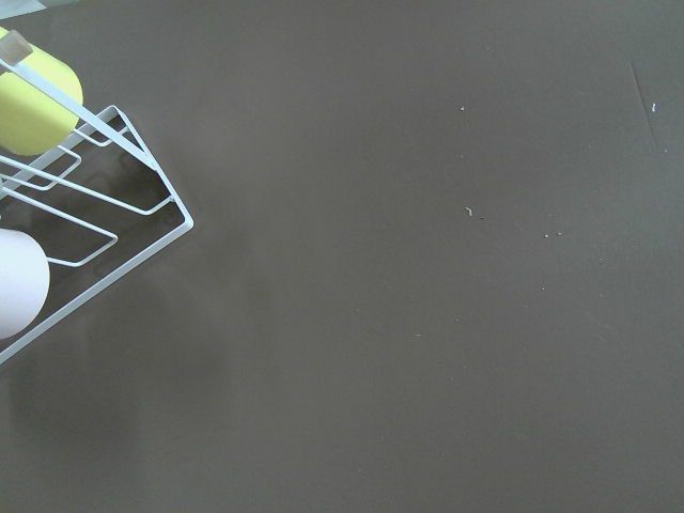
The camera is separated from the point at (184, 495) by 381 millimetres.
The camera is separated from the point at (661, 291) by 367 millimetres.
The scene depth at the point at (78, 102) is 354 millimetres.
The z-distance from the camera to the point at (152, 367) is 403 millimetres.
The point at (681, 486) appears at a camera distance of 342 millimetres.
Looking through the camera, the point at (437, 482) is about 362 millimetres away.
